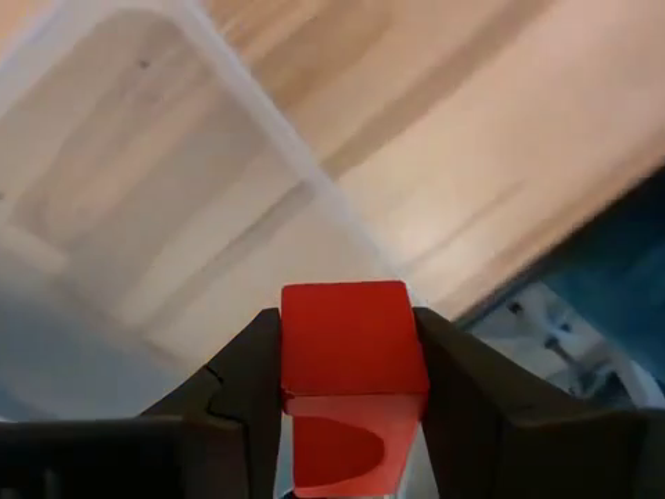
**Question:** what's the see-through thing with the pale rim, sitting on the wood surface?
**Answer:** a clear plastic bin

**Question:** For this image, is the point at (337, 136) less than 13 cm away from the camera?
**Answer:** nope

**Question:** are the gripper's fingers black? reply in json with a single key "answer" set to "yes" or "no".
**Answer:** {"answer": "yes"}

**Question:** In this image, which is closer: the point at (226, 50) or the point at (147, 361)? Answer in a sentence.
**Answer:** Between the point at (226, 50) and the point at (147, 361), the one more in the foreground is the point at (226, 50).

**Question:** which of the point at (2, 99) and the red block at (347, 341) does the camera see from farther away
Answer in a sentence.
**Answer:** In this photo, of the point at (2, 99) and the red block at (347, 341), the more distant one is the point at (2, 99).

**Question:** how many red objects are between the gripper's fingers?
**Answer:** just one

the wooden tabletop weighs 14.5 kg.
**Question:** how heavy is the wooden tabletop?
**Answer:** the wooden tabletop weighs 14.5 kg.

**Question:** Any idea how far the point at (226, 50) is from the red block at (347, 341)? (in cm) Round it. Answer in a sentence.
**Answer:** Measured in 3D, the distance from the point at (226, 50) to the red block at (347, 341) is 12 cm.

